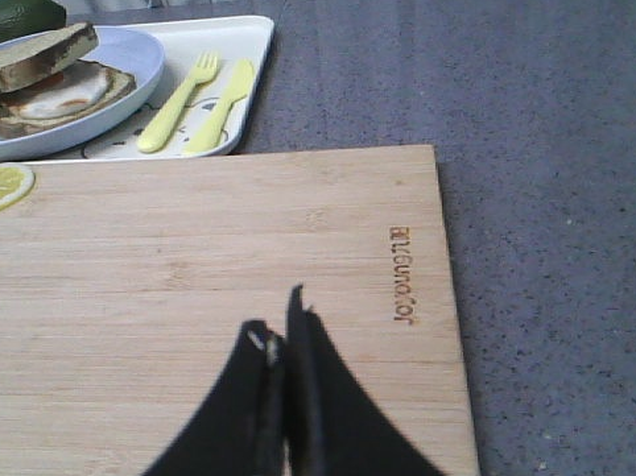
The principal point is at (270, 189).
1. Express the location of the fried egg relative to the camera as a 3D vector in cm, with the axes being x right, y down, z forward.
(-15.5, -7.9, 51.2)
